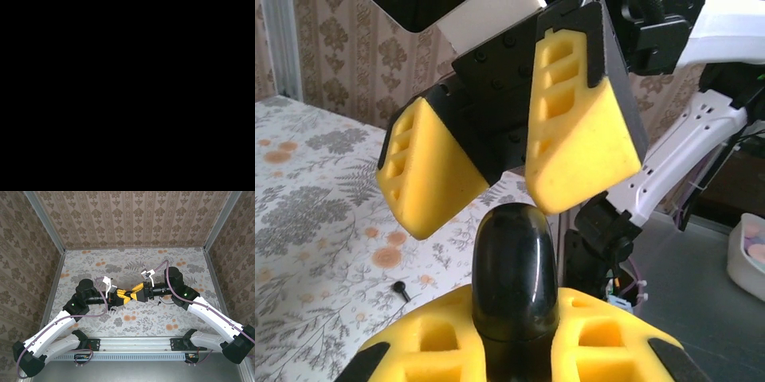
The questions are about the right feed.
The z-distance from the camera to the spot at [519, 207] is 0.079m.
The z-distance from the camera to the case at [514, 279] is 0.066m.
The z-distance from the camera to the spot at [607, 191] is 0.450m.
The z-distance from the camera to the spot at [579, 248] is 0.503m.
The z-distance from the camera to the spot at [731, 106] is 0.379m.
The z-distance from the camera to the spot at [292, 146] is 0.591m.
